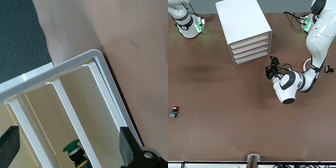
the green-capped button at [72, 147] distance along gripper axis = 16.8 cm
